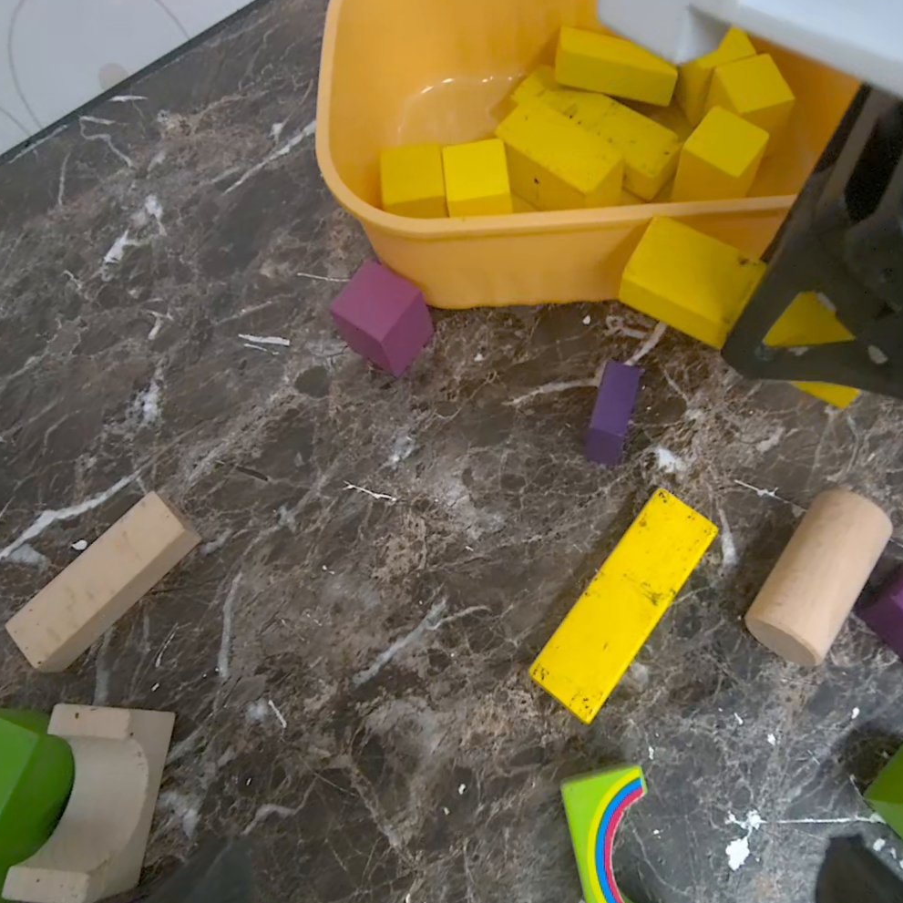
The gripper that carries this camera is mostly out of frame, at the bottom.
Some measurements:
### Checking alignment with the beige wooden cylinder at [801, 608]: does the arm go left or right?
right

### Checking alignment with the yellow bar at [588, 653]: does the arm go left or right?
right

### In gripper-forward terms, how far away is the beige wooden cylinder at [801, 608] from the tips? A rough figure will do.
about 5 inches

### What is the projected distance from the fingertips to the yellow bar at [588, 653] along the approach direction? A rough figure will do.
about 5 inches

